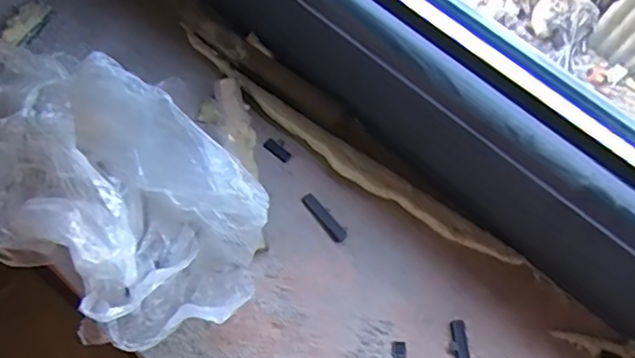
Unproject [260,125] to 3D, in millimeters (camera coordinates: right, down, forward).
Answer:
(-44, -40, 455)

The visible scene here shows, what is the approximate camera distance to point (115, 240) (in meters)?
0.32

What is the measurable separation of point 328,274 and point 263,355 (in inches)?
2.86

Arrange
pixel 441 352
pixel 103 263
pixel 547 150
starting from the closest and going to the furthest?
1. pixel 103 263
2. pixel 547 150
3. pixel 441 352

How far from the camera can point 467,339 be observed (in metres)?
0.41

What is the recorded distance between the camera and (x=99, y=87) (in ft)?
1.25

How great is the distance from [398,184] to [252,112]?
4.77 inches

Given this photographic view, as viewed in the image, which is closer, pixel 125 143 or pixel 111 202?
pixel 111 202

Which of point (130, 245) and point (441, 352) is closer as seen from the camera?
point (130, 245)

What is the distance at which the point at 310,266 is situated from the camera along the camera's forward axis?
421mm

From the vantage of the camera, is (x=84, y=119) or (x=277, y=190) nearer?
(x=84, y=119)

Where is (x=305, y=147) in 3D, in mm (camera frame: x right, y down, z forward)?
(-10, -23, 457)

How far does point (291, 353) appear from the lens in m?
0.40

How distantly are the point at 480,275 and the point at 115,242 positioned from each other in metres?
0.25

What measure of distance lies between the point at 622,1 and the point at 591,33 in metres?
0.16

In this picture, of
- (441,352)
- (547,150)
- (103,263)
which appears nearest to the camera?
(103,263)

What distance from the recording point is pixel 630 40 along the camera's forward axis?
2.61 metres

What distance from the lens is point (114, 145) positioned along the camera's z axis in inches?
15.14

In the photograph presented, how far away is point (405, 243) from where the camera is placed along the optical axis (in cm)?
43.2

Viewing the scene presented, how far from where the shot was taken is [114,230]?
328mm

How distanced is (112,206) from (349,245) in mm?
181

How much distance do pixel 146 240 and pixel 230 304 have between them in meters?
0.07

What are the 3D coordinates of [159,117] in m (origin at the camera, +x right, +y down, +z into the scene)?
(-0.104, -0.041, 0.387)
